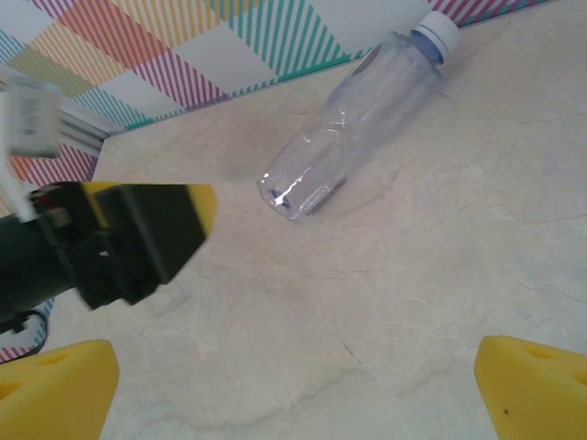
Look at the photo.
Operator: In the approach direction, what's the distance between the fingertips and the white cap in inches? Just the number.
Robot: 9.1
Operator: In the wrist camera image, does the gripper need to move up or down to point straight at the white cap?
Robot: up
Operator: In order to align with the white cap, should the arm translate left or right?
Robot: right
